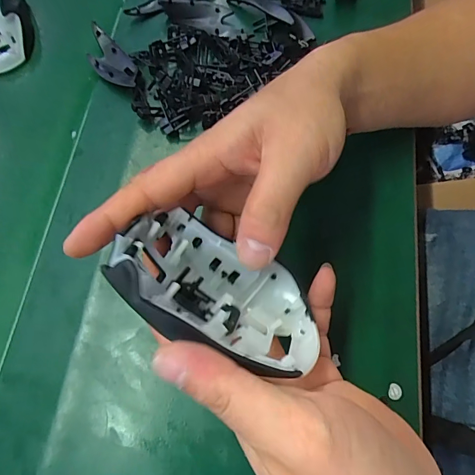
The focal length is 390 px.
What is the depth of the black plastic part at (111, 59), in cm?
36.6
